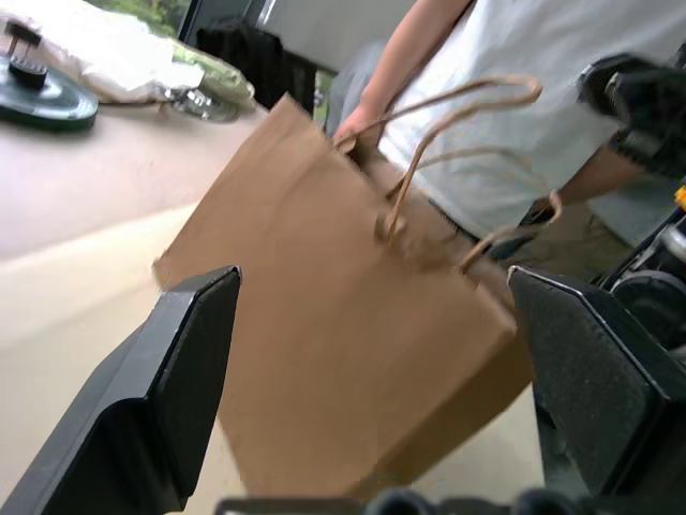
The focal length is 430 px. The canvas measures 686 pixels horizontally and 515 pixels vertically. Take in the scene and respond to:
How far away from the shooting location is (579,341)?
0.08m

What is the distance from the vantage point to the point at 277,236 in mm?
225

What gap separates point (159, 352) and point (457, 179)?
2.637 feet

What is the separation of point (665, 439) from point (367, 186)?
15.8 cm

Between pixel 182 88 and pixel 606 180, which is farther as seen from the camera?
pixel 606 180

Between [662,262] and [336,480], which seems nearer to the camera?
[336,480]

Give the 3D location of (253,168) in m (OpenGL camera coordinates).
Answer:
(-0.052, 0.054, -0.248)

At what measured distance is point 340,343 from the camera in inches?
7.55

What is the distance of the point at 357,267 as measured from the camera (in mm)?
194

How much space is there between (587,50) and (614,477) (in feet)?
2.71

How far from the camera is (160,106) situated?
1.603 ft

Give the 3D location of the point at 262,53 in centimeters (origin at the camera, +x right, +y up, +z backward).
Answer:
(-17.0, 44.8, -90.3)

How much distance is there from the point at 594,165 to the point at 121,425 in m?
0.92

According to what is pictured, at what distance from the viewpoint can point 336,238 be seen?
0.669 ft

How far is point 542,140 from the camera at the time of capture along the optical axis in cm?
76.2

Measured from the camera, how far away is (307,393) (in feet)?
0.64

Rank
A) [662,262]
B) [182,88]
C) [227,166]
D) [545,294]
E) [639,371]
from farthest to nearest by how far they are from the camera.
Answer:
[182,88], [662,262], [227,166], [545,294], [639,371]

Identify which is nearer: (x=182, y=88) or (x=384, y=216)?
(x=384, y=216)

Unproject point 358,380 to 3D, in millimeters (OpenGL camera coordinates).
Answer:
(8, -52, -183)

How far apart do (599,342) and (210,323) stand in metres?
0.07

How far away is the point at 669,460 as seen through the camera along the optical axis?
0.06 m

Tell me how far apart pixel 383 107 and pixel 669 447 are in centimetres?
89.6

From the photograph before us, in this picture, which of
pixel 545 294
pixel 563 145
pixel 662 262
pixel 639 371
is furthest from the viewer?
pixel 563 145
